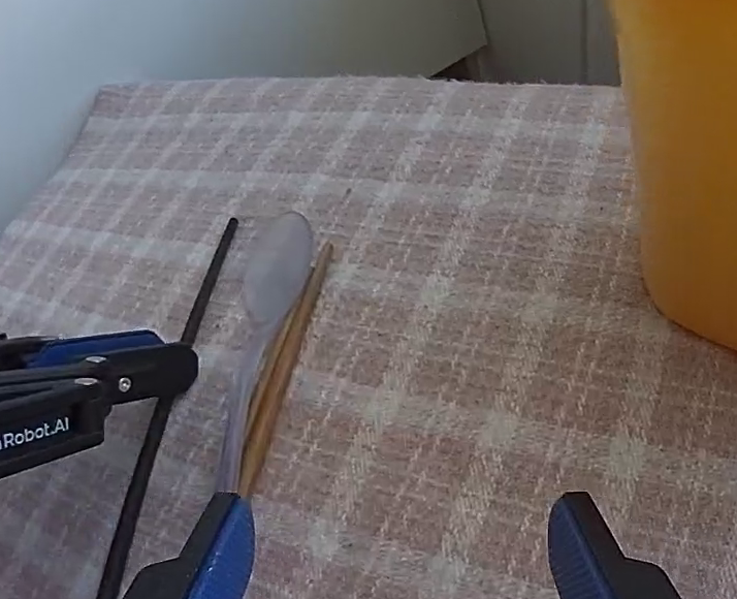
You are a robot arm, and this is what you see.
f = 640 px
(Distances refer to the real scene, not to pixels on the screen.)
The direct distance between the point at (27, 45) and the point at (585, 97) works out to 0.362 meters.
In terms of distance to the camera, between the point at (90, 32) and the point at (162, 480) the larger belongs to the point at (90, 32).
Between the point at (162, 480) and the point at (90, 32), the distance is 0.337 meters.
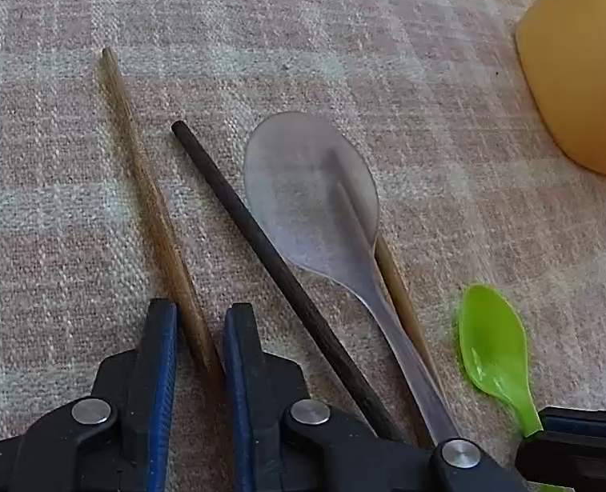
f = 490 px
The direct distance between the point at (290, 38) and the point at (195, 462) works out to 0.142 meters.
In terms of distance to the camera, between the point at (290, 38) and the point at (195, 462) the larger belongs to the point at (290, 38).
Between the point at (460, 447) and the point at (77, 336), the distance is 0.090 meters.
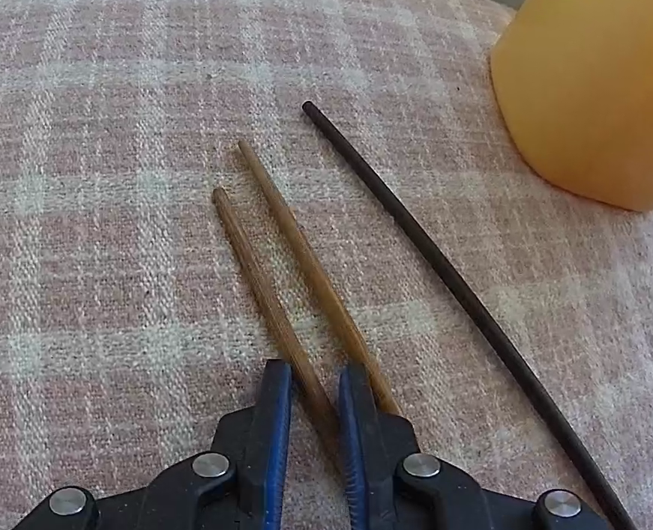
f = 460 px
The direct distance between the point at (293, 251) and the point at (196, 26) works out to 0.101 meters.
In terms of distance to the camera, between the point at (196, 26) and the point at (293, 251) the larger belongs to the point at (196, 26).
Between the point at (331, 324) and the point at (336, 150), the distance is 0.062 meters.
